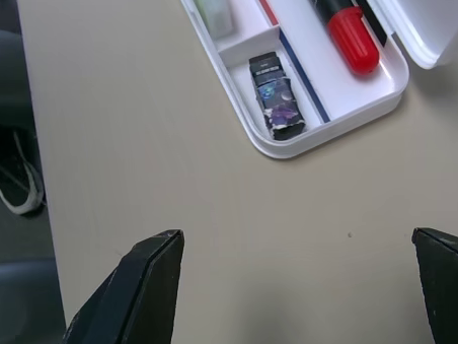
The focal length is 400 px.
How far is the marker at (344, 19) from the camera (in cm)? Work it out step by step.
True size ≈ 1.9 cm
Endpoints: (328, 29), (361, 11)
Apparent size = √((361 - 328)² + (29 - 11)²) = 38 px
Depth = focal length × true size / apparent size = 400 × 1.9 / 38 = 20.0 cm
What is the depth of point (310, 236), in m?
0.201
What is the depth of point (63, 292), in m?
0.196
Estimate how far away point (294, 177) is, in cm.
20.8
